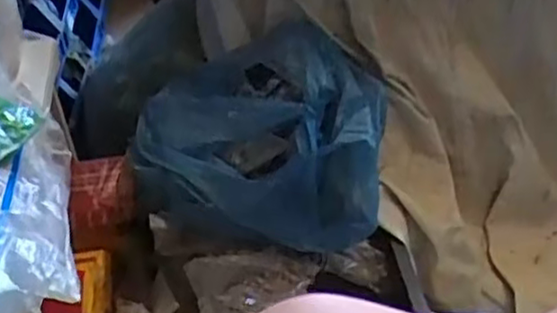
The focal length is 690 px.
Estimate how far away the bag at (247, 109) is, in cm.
82.5
